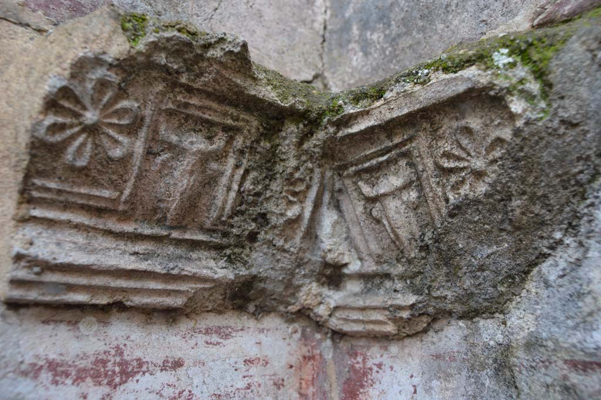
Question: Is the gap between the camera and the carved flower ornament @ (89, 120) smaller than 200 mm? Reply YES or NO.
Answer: NO

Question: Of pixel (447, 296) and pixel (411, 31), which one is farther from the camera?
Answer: pixel (411, 31)

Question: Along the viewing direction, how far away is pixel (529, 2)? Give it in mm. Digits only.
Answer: 384

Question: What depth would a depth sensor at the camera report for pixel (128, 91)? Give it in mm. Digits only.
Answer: 350

